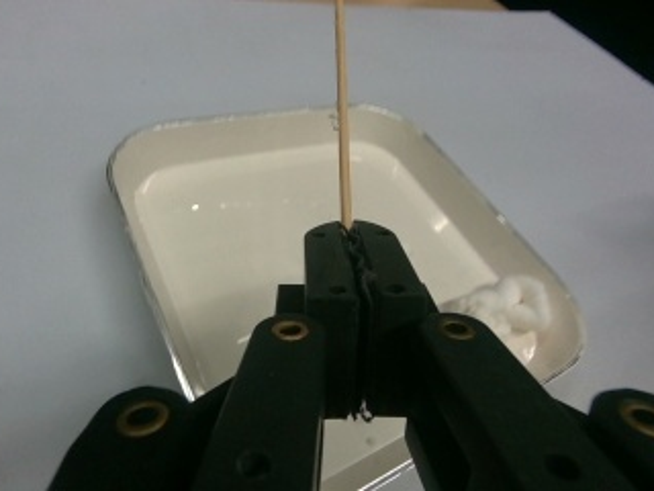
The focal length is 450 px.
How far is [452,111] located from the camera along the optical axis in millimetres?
291

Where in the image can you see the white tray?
[139,219]

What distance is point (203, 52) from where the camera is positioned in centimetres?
25.7

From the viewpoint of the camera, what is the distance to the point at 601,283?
0.222 meters

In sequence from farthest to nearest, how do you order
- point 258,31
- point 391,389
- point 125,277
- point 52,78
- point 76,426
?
1. point 258,31
2. point 52,78
3. point 125,277
4. point 76,426
5. point 391,389

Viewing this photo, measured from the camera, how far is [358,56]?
1.000 feet

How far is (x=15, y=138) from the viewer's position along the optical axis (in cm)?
17.8

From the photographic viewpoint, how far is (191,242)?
6.60 inches

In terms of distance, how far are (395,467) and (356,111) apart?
0.543 ft

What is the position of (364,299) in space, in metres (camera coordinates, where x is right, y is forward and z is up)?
(0.007, 0.082, -0.010)

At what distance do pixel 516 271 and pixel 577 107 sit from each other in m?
0.222

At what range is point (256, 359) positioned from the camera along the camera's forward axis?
0.066m

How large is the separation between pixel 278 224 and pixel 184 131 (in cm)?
5.5

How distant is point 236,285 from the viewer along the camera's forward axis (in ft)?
0.528

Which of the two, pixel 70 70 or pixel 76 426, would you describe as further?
pixel 70 70

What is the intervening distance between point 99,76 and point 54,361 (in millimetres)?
153

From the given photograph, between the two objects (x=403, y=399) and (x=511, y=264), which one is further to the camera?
(x=511, y=264)

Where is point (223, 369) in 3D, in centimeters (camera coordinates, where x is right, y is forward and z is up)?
(-3.3, 14.0, -3.9)

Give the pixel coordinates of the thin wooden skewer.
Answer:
(342, 113)
